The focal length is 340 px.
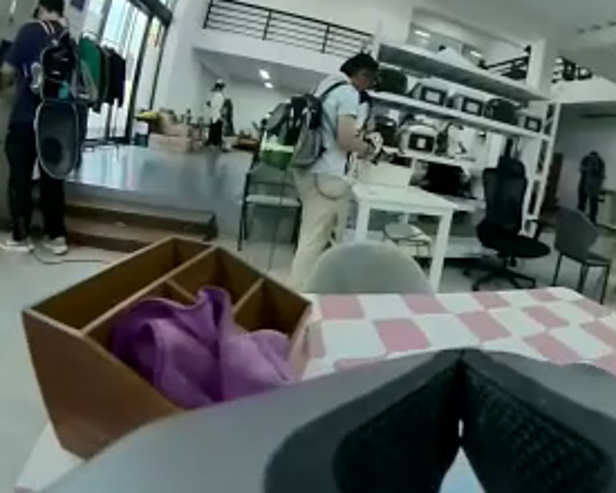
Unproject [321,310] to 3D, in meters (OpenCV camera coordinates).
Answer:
(0.017, 0.093, 0.514)

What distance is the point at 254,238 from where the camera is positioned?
3367mm

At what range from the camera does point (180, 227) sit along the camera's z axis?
2.96 meters

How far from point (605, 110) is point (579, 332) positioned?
18.950ft

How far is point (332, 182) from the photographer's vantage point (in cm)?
203.4

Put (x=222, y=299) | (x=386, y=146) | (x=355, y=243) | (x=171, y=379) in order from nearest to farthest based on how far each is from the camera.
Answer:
(x=171, y=379)
(x=222, y=299)
(x=355, y=243)
(x=386, y=146)

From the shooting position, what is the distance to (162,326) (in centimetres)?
20.9

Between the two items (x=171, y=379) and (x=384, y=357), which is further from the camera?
(x=384, y=357)

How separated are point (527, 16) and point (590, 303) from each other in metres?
3.82

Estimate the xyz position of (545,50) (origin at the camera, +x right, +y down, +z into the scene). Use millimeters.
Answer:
(2486, -2213, 2702)

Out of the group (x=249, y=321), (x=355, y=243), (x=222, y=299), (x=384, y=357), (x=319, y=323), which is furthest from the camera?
(x=355, y=243)

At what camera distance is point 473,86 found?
2.93 metres

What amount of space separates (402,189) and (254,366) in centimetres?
217.2

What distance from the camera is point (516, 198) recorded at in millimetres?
2505

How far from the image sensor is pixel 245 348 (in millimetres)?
224

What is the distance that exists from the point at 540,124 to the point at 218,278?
11.606ft

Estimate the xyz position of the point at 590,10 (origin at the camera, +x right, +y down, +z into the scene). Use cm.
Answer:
(261.6, -240.0, 202.7)

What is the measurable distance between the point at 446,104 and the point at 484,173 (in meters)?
0.71

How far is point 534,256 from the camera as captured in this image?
7.221 ft

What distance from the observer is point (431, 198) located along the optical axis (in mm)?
2019

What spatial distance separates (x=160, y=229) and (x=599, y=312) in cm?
303.0

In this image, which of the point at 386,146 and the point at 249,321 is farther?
the point at 386,146

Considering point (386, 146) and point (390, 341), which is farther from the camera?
point (386, 146)
